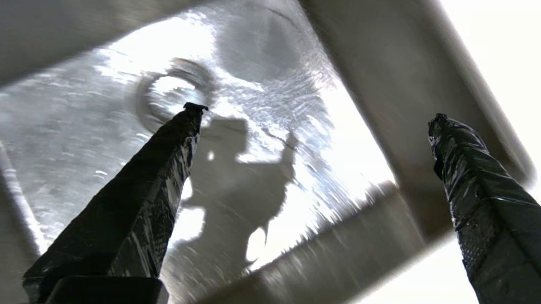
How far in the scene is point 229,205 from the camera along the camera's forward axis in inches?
17.71

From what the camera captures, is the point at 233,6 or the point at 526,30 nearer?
the point at 526,30

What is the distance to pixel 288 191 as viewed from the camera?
1.508 ft

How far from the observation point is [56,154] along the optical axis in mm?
424

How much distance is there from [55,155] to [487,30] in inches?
19.76

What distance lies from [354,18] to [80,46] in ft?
1.144

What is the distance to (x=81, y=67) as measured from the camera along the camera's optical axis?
436 millimetres

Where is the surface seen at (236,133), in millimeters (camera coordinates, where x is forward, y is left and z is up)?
(459, 47, 27)

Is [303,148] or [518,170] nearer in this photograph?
[518,170]

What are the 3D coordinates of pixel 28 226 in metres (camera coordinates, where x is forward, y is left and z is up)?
(0.405, 0.298, -0.092)

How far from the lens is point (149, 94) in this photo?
44.7 centimetres

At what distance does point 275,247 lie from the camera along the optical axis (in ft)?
1.481

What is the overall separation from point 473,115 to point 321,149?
0.211 meters

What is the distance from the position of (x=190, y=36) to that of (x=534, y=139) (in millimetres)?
417

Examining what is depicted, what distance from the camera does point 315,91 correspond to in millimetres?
474

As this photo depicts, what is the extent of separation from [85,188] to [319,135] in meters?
0.323

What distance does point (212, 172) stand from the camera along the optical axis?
0.450 meters

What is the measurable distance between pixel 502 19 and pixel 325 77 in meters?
0.237

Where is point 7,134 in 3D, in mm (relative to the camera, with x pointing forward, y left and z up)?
(415, 332, 23)

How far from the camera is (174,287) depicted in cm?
43.3

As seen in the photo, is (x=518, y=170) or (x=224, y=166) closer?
(x=518, y=170)
